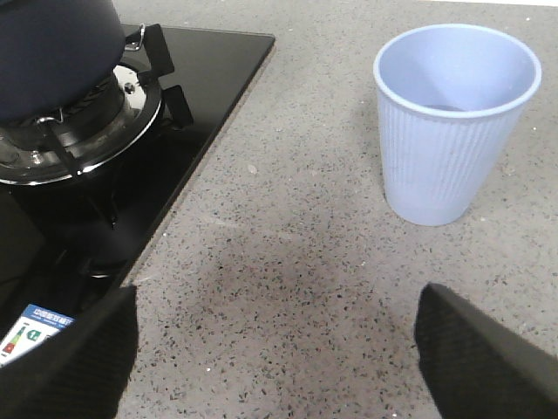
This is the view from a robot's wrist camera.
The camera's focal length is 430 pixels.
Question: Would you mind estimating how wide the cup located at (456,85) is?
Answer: roughly 7.7 cm

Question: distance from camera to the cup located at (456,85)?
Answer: roughly 27.2 cm

